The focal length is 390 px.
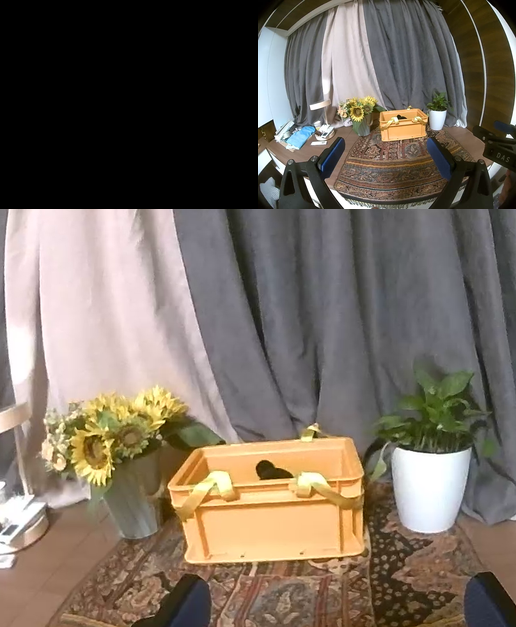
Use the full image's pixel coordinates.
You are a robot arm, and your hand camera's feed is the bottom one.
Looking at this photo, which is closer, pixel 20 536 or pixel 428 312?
pixel 428 312

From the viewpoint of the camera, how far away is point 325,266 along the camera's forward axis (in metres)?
0.651

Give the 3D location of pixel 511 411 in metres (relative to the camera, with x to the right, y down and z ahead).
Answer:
(0.398, -0.020, 0.535)

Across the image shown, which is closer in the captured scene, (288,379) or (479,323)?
(479,323)

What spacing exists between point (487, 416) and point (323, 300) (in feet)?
1.173

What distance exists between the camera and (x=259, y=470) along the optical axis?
709mm

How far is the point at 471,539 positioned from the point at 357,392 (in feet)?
1.101

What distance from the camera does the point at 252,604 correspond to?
19.73 inches

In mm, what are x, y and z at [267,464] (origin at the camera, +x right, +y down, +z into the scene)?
(17, 85, 720)

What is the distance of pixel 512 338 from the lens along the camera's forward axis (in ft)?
1.731

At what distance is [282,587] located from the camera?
0.531 meters

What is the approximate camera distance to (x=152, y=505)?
71.7 centimetres

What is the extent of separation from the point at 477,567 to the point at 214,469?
49.3cm

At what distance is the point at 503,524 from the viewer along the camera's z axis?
23.18 inches

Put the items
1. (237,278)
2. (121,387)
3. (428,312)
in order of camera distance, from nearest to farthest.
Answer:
(428,312) → (237,278) → (121,387)

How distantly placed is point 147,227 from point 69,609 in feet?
2.344

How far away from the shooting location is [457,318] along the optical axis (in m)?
0.590
